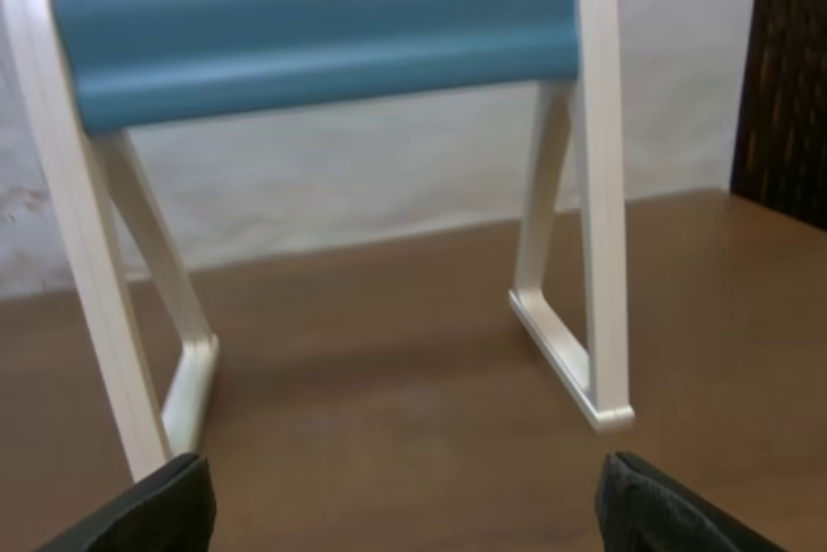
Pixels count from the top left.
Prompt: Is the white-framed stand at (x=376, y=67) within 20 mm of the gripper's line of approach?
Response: No

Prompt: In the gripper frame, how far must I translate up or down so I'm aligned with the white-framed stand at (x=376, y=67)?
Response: Up by 48 mm

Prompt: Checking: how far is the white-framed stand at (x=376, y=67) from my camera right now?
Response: 275 mm

